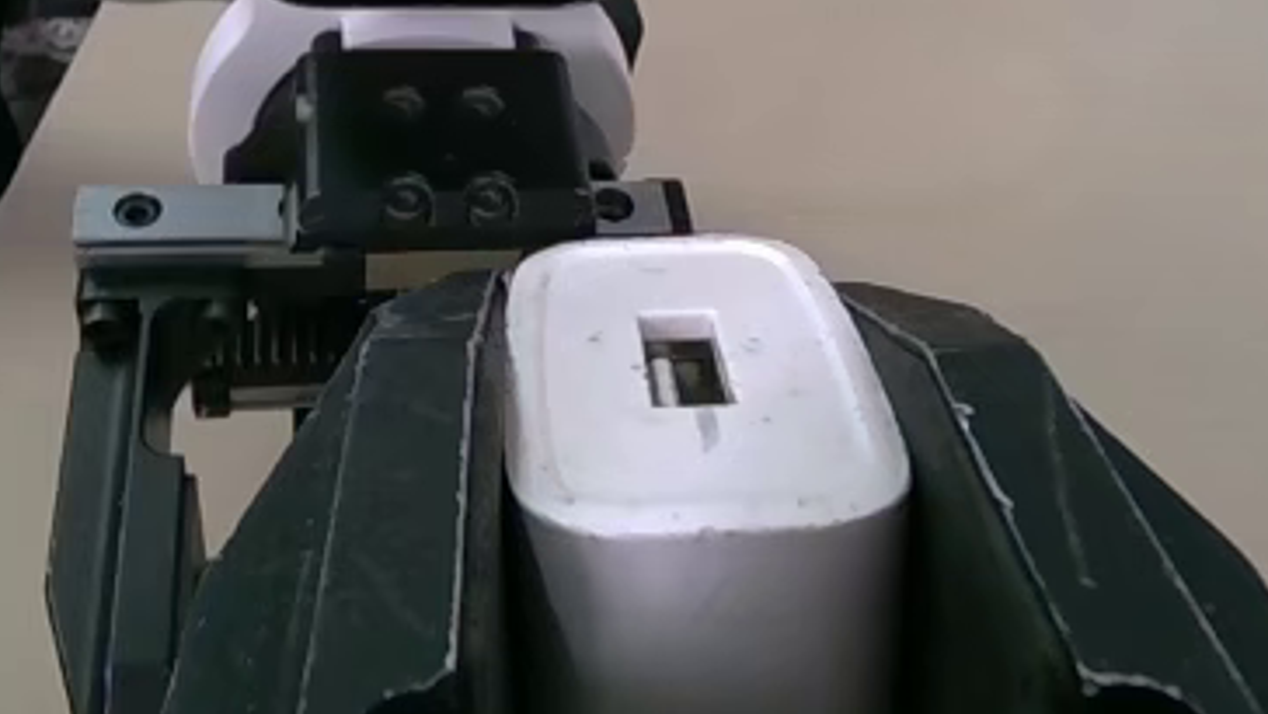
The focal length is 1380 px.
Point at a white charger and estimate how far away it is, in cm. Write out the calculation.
Pixel: (705, 548)
Edge pixels: (524, 600), (897, 600)
Apparent size = 897 - 524 = 373 px
Actual size: about 1.9 cm
Distance from the camera = focal length * actual size / apparent size = 1380 * 1.9 / 373 = 7.0 cm
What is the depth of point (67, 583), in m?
0.137
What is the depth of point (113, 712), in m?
0.125
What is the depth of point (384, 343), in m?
0.079
